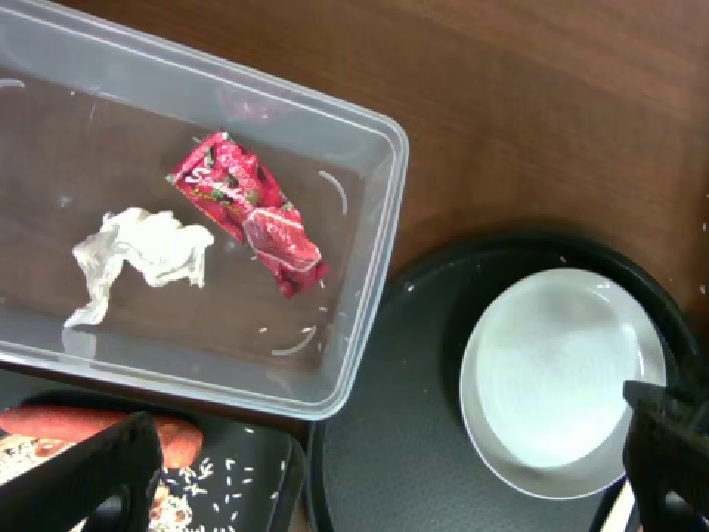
In terms of depth, which comes first from the camera: the spot at (x=618, y=503) or the spot at (x=18, y=28)?
=> spot at (x=18, y=28)
The spot at (x=467, y=232): more than 0.8 meters from the lens or not? Return a boolean.
=> false
More than 0.2 meters between the camera and the spot at (x=519, y=223)? Return a boolean.
=> true
What's the distance from my viewpoint to the spot at (x=263, y=251)? Give it in meters. Leave out the unit.
=> 0.365
The spot at (x=377, y=200) is how far from the camera? Give it in meters. Leave out the unit.
=> 0.326
The spot at (x=399, y=305) is how far from the camera? Give it in meters. Leave out the unit.
=> 0.382
